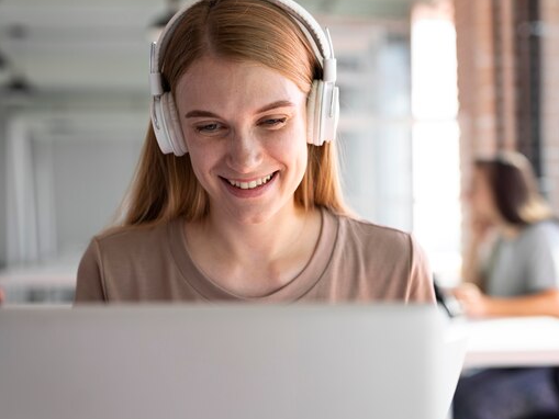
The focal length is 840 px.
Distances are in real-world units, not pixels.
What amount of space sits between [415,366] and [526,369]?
2.28m

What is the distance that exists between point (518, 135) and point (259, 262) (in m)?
3.71

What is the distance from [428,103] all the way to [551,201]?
7.53 ft

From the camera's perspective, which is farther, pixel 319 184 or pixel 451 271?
pixel 451 271

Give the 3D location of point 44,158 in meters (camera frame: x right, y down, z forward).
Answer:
(-3.49, -0.76, 12.35)

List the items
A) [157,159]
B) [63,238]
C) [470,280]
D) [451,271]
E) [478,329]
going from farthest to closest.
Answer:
[63,238], [451,271], [470,280], [478,329], [157,159]

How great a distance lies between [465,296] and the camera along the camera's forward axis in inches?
113

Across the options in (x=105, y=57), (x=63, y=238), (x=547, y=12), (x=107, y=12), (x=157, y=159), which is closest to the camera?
(x=157, y=159)

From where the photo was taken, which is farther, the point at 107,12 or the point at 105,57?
the point at 105,57

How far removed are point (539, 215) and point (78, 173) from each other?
33.2 feet

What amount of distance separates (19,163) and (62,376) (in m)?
8.01

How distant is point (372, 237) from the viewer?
1.27 meters

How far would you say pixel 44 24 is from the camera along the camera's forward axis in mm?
8445

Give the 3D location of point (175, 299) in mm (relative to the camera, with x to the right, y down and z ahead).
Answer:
(-151, 131, 1209)

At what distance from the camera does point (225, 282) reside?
1225 mm

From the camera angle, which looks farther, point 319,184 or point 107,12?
point 107,12

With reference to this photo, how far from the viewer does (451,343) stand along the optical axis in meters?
0.89

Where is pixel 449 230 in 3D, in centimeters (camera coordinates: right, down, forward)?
(124, 16, 609)

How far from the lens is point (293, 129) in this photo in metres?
1.15

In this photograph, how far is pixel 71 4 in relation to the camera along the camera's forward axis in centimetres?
761

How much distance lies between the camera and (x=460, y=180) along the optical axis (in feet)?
17.1

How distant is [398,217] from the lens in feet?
18.6

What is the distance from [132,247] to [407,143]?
5.38 meters
